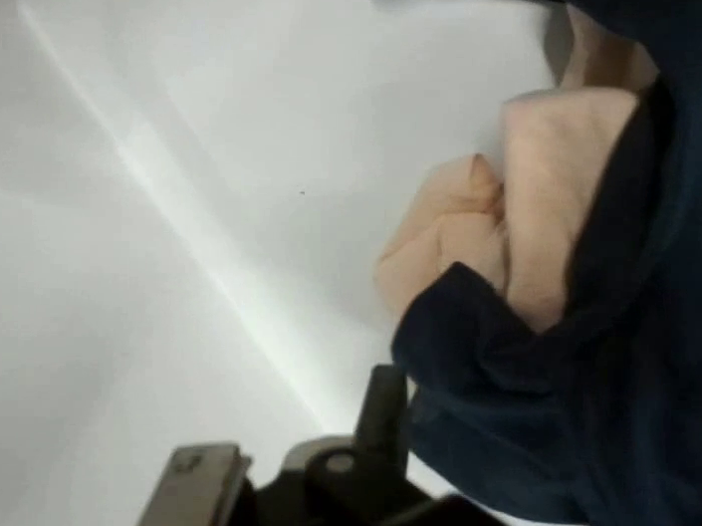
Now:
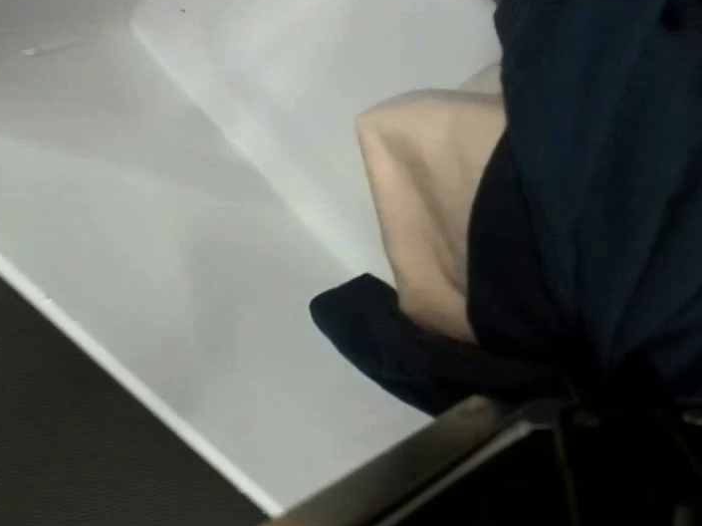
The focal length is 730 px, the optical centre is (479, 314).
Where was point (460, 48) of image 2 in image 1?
[411, 92]
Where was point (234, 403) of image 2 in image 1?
[66, 493]
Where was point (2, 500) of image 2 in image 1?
out of view
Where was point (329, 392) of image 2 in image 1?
hidden
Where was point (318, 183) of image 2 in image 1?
[224, 219]
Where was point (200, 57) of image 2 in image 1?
[99, 52]
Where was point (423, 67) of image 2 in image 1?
[366, 106]
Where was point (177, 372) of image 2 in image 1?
out of view
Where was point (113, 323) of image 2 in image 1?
out of view
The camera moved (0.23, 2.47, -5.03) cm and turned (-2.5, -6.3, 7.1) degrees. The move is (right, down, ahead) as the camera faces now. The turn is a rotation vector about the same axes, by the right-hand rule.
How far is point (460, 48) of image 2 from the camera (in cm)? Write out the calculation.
In image 1: (411, 92)
Lens distortion: small
Corrected for the turn = (411, 92) rotated by (2.5, 6.3, -7.1) degrees = (462, 64)
Shift in y = 64 - 48 = 16 px
Pixels from centre = 64 - 314 = -250 px
Depth = (focal length · move down - pixels from centre · move ahead) / shift = (730 · 2.47 - (-250) · (-5.03)) / 16 = (1803.1 - 1257.5) / 16 = 545.6 / 16 = 34.1 cm
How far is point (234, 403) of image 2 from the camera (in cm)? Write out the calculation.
In image 1: (66, 493)
Lens distortion: small
Corrected for the turn = (66, 493) rotated by (2.5, 6.3, -7.1) degrees = (191, 493)
Shift in y = 493 - 403 = 90 px
Pixels from centre = 493 - 314 = 179 px
Depth = (focal length · move down - pixels from centre · move ahead) / shift = (730 · 2.47 - 179 · (-5.03)) / 90 = (1803.1 - (-900.37)) / 90 = 2703.47 / 90 = 30.0 cm
